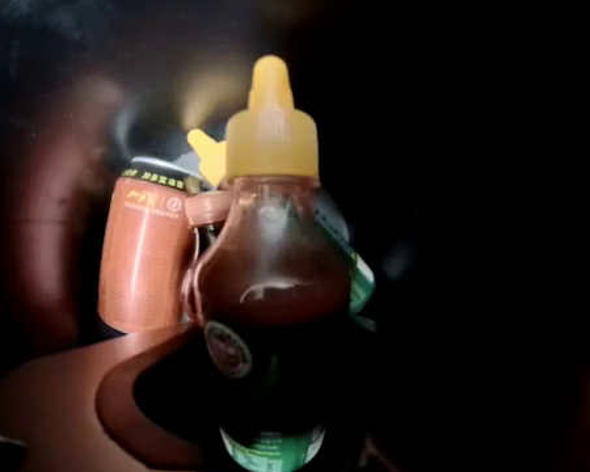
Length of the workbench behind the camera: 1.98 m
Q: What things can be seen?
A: Squeeze bottle, drink can, other containers behind
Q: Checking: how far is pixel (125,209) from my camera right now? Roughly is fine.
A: 9 centimeters
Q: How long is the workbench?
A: The workbench is 1.98 m long.
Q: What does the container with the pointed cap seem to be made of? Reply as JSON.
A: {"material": "plastic"}
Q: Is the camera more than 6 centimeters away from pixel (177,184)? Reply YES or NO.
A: YES
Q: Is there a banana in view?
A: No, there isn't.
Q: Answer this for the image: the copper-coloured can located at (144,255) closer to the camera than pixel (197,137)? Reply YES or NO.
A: YES
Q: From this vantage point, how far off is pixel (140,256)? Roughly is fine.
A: 9 centimeters
